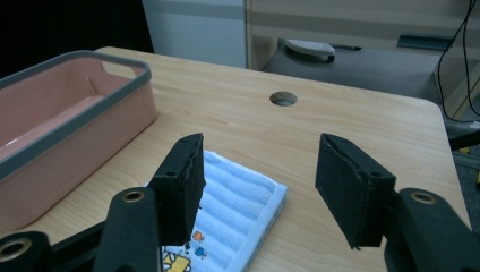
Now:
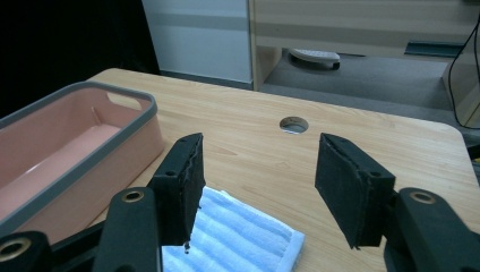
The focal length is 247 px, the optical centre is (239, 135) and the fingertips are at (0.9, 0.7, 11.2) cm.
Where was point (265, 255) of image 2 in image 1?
[249, 204]
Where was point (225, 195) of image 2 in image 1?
[215, 154]
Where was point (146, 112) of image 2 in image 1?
[140, 77]
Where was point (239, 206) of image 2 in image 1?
[227, 164]
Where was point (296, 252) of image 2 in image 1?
[278, 201]
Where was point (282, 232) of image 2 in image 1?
[266, 185]
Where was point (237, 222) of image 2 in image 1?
[225, 178]
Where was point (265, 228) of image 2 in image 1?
[251, 182]
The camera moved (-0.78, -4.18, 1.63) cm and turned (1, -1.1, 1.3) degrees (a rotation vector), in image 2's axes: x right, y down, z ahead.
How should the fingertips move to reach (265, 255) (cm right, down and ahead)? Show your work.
Match in image 1: (249, 204)
Lens distortion: small
With the camera's turn undone = (249, 204) rotated by (-1, 1.1, -1.3) degrees = (255, 208)
Shift in y = 208 - 255 = -47 px
Pixels from centre = 208 - 135 = 73 px
Depth = (focal length × move down - pixels from centre × move ahead) / shift = (247 × (-4.18) - 73 × 1.63) / (-47) = (-1032.46 - 118.99) / (-47) = -1151.45 / (-47) = 24.5 cm
Right of the camera = (x - centre x) × depth / focal length = (265 - 239) × 24.5 / 247 = 2.6 cm
Down from the camera = (y - centre y) × depth / focal length = (255 - 135) × 24.5 / 247 = 11.9 cm
From the fingertips = (right, down, depth) - fingertips = (2.6, 11.9, 24.5) - (0.9, 0.7, 11.2) = (1.7, 11.2, 13.3) cm
Is that point where the fingertips would close? no
